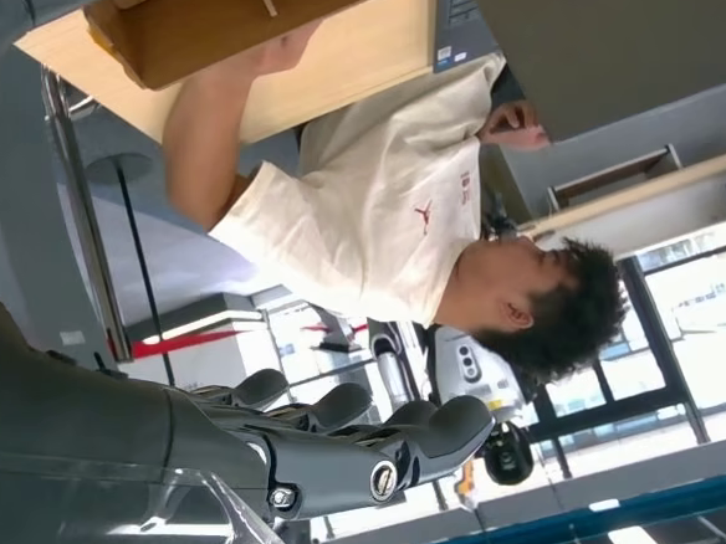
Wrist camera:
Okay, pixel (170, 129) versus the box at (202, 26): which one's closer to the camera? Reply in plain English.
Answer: The box at (202, 26) is nearer the lens.
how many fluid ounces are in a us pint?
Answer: there are 16 us fluid ounces in a us pint.
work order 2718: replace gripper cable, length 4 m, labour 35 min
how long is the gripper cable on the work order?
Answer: the gripper cable is listed as 4 m long.
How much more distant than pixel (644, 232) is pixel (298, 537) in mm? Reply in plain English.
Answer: by 451 mm
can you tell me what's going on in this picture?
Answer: a dark-haired person in a pale t-shirt is in a bright indoor space with big windows, seen upside down, with dark robot fingers reaching in near the bottom.
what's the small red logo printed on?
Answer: the person's t-shirt
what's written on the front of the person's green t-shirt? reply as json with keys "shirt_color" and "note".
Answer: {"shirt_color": "cream or off-white", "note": "the t-shirt isn't green; it has a small red figure logo and some small red lettering on it"}
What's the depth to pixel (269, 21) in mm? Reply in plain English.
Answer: Its depth is about 329 mm.
